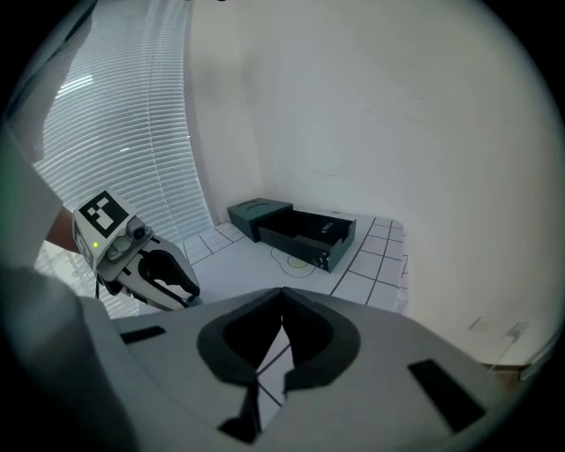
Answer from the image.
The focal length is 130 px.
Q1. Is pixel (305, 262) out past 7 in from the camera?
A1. Yes.

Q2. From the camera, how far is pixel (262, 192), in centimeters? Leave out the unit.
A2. 68.3

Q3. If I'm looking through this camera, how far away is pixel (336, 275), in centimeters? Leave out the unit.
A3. 20.8

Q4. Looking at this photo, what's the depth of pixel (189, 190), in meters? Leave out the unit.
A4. 0.465

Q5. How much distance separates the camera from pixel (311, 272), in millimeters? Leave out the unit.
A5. 229

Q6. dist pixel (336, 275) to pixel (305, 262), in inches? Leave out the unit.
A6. 2.6

